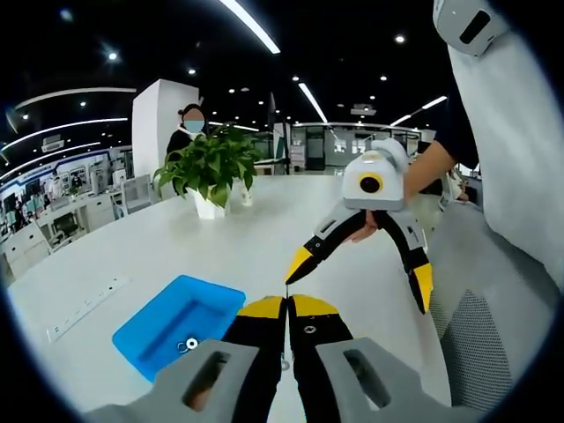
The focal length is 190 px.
From the lens, the container located at (216,304) is about 0.24 m away.
The point at (237,135) appears at a camera distance of 0.59 m.
From the lens, the point at (203,315) is about 0.23 m away.
In this image, the depth of the point at (399,346) is roughly 0.16 m.
Measured from the camera, the point at (160,100) is 2.10 m away.
The camera sees the point at (256,315) at a depth of 0.08 m.
